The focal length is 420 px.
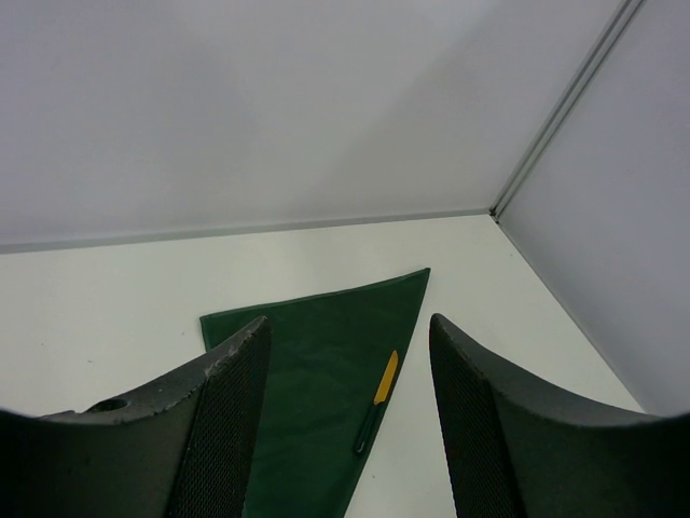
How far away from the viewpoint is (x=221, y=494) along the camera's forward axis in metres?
0.092

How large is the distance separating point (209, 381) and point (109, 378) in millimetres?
612

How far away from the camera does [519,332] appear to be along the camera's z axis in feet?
2.779

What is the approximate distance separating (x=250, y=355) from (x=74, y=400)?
587mm

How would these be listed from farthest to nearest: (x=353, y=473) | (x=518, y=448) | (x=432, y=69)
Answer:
(x=432, y=69), (x=353, y=473), (x=518, y=448)

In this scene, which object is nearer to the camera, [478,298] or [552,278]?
[478,298]

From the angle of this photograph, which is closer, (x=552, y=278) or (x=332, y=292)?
(x=332, y=292)

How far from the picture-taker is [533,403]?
7.3 cm

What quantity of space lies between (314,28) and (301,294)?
0.431 metres

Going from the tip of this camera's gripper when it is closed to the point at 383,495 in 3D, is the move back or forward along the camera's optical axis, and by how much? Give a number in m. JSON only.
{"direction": "forward", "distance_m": 0.432}

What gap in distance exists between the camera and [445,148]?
0.907 metres

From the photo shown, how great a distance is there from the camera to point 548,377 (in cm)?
79.2

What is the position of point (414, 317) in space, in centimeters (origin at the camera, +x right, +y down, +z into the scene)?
(12.0, 10.6, 80.3)

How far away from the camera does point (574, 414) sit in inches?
2.48

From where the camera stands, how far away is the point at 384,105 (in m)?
0.762

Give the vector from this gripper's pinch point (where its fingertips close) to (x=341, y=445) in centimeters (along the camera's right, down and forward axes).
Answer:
(-1.3, 24.6, 46.0)

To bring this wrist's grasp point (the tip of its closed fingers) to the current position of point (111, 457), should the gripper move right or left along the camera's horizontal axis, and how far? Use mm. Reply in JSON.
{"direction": "left", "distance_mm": 29}

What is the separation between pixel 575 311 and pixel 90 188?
1.009 meters

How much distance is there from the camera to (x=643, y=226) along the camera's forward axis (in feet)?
2.698

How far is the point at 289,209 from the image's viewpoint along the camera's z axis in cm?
87.2

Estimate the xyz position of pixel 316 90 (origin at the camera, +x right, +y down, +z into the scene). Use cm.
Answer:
(-5.6, -27.9, 68.8)

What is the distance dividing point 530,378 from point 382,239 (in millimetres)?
843

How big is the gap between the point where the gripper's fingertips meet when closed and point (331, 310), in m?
0.621

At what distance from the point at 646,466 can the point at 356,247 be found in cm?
85.1

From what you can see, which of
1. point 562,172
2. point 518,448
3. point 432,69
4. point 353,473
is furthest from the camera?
point 562,172

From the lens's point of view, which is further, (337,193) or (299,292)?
(337,193)

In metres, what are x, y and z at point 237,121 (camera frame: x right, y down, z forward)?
(-0.182, -0.225, 0.678)
